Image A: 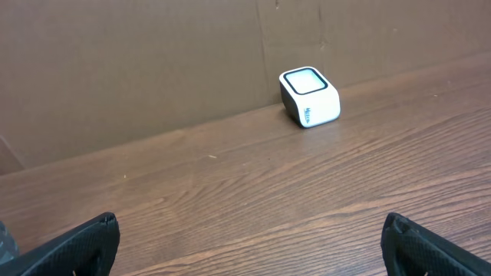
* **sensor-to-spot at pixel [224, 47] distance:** 566mm
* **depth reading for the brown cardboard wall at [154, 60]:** 554mm
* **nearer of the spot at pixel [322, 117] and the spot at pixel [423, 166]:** the spot at pixel [423, 166]
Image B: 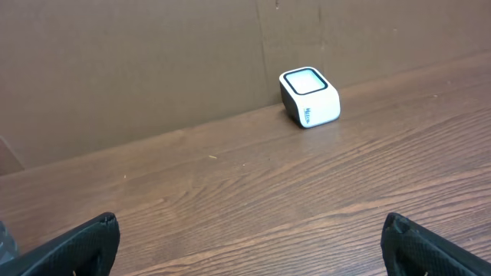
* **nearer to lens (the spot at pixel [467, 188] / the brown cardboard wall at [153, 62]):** the spot at pixel [467, 188]
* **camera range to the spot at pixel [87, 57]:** 528mm
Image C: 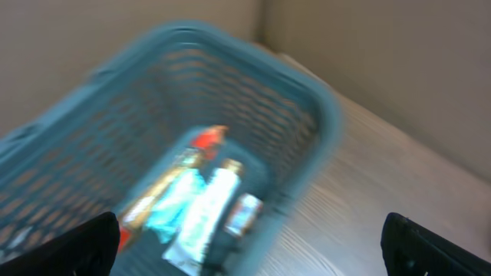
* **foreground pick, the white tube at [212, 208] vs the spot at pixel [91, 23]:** the spot at pixel [91, 23]
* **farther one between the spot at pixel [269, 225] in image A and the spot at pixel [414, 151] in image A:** the spot at pixel [414, 151] in image A
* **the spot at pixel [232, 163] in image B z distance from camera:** 447mm
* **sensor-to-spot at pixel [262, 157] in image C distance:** 529mm
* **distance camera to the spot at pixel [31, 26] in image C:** 313mm
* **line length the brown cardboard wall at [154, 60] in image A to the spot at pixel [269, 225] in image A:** 439mm
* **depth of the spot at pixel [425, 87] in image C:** 532mm
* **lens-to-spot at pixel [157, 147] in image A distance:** 558mm
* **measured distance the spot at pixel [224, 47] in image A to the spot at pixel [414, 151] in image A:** 427mm
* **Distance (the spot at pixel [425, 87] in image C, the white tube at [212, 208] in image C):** 514mm
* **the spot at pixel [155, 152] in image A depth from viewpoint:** 537mm
